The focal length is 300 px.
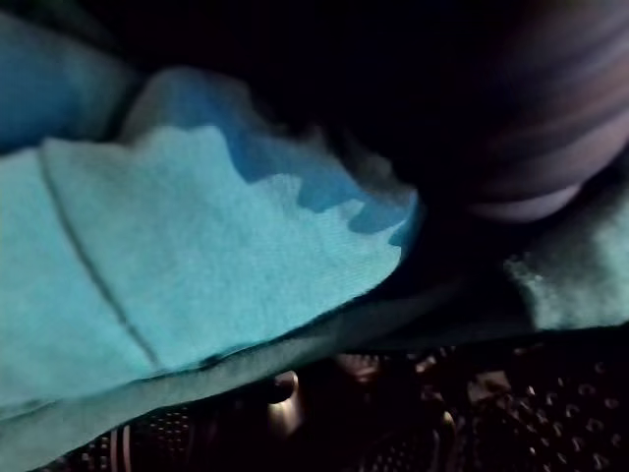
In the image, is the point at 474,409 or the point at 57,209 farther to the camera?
the point at 474,409

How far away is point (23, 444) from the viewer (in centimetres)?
7.3

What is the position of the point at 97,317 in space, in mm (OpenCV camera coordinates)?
(-43, 14, 58)

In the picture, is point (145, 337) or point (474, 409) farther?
point (474, 409)

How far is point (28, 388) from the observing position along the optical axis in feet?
0.192

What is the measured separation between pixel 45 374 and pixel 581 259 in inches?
4.52

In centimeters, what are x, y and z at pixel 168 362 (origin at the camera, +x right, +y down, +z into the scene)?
(-3.3, 2.5, 6.4)

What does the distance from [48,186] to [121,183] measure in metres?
0.012

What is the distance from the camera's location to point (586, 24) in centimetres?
3.6

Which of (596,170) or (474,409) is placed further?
(474,409)

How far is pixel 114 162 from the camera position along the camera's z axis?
5.5 cm

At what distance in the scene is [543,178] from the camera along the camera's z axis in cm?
5.5

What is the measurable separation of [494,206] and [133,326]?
7.9 cm

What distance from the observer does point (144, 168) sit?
0.056 meters

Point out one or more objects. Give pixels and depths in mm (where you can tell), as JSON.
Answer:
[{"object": "drum", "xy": [442, 433]}, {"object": "teal clothes", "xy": [198, 256], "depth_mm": 60}]

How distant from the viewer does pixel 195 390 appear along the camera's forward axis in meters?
0.076

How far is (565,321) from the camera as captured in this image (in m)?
0.071
